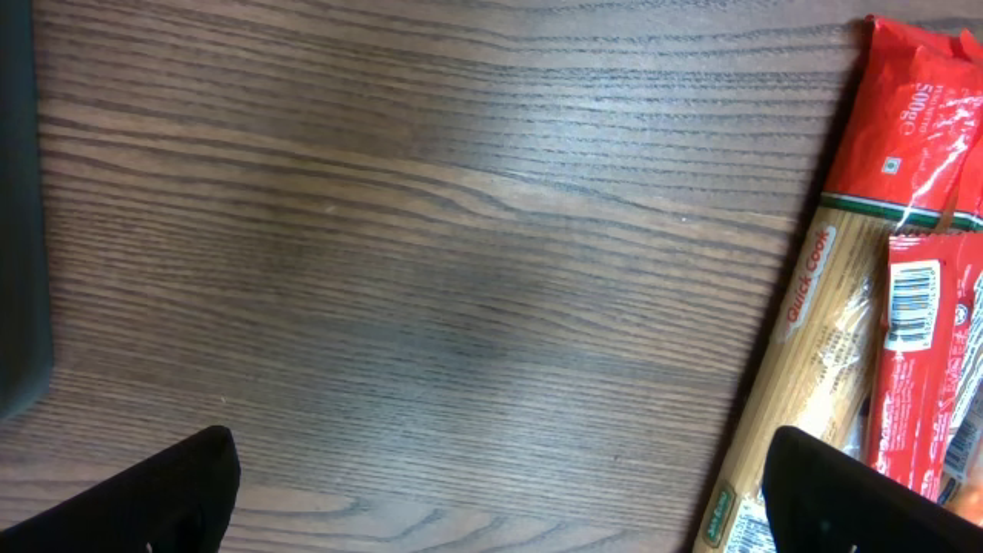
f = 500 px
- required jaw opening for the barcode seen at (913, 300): 1.7 centimetres
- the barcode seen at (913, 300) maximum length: 3.3 centimetres
